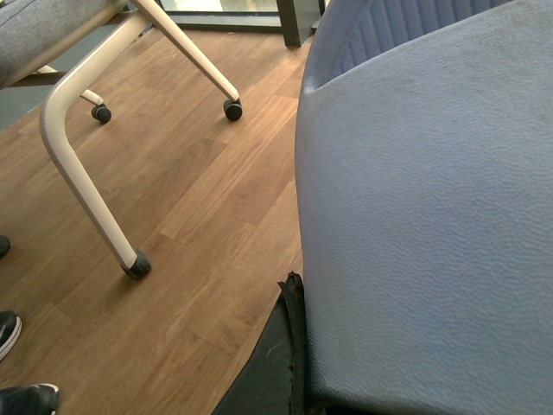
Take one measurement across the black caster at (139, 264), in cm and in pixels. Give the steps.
True size ≈ 5.0 cm
Edge pixels: (130, 278), (145, 257)
Apparent size = √((145 − 130)² + (278 − 257)²) = 26 px
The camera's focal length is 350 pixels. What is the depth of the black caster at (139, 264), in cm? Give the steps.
Depth = focal length × true size ÷ apparent size = 350 × 5.0 ÷ 26 = 67.3 cm
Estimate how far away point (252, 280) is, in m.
0.635
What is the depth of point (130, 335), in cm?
62.2
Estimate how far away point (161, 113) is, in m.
1.102
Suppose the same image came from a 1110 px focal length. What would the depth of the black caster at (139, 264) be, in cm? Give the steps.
Depth = focal length × true size ÷ apparent size = 1110 × 5.0 ÷ 26 = 213.5 cm
